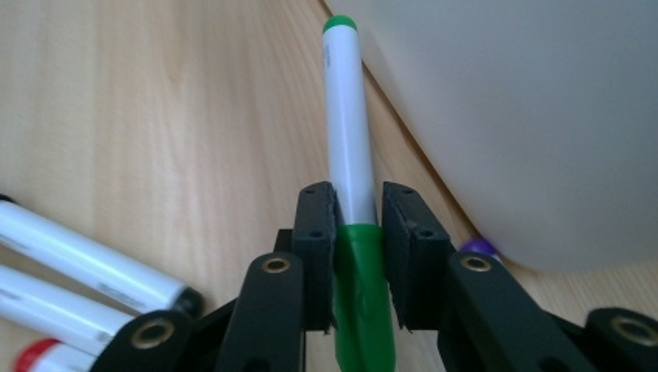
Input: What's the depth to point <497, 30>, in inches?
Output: Roughly 3.7in.
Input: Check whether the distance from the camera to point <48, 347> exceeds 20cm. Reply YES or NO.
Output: NO.
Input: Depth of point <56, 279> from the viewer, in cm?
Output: Roughly 13.1cm.
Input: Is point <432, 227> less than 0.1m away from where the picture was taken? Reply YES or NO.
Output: YES.
